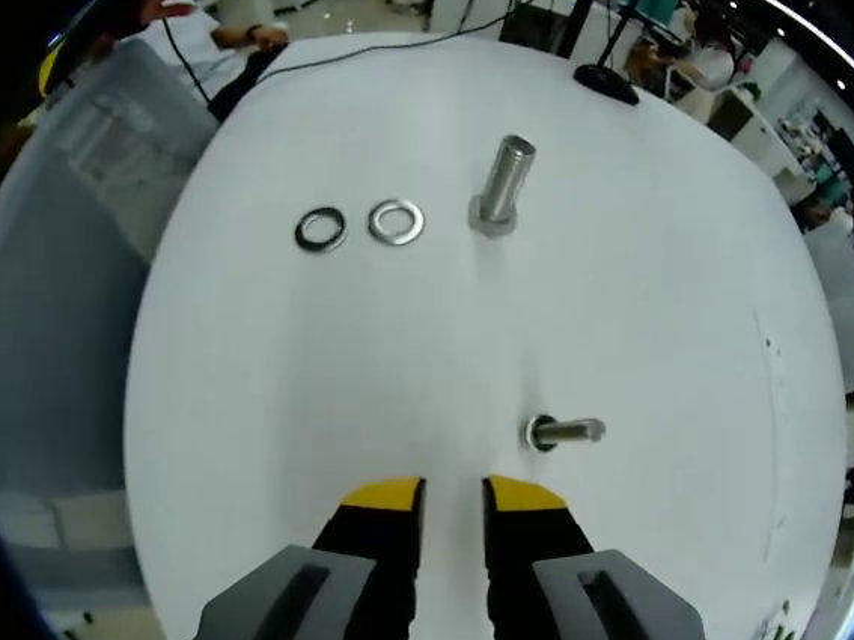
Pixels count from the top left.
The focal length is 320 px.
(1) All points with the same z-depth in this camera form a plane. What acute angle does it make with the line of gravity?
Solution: 69°.
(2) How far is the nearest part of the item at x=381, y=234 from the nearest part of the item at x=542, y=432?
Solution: 12 centimeters.
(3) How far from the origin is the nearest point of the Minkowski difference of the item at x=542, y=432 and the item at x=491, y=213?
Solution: 11 centimeters.
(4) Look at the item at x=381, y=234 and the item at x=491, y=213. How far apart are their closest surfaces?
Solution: 3 centimeters.
